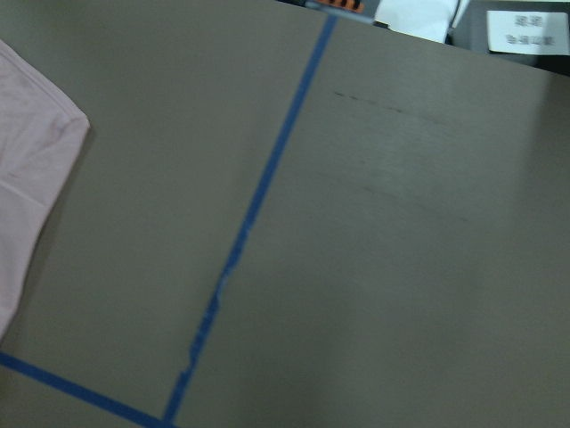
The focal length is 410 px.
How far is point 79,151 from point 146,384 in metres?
0.223

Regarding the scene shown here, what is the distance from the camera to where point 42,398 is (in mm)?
345

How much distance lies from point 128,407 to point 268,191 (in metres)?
0.214

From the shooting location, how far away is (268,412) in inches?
13.00

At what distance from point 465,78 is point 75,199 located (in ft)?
1.238

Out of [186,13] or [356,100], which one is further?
[186,13]

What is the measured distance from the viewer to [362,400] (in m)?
0.327

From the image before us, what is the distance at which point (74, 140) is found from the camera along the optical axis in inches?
15.53

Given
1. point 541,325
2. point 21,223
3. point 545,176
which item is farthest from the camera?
point 21,223

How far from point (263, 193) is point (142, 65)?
181 millimetres

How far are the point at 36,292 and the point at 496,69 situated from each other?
0.462 meters

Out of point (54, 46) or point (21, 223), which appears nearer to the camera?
point (21, 223)

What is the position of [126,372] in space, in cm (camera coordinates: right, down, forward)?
(-13.3, 13.4, 34.5)

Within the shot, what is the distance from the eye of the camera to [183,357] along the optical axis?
344 millimetres

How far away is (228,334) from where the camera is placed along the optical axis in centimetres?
34.5

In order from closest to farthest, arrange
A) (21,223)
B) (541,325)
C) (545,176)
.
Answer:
(541,325) < (545,176) < (21,223)

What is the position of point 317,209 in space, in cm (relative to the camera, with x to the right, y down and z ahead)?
(2.8, -0.3, 36.3)

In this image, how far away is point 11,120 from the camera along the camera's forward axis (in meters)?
0.404

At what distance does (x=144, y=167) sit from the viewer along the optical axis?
15.10 inches

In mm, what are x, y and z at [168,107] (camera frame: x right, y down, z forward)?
(-113, -101, 395)

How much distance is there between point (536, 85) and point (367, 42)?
0.158 m

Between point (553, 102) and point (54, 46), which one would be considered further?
point (54, 46)

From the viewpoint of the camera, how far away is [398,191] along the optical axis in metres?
0.361
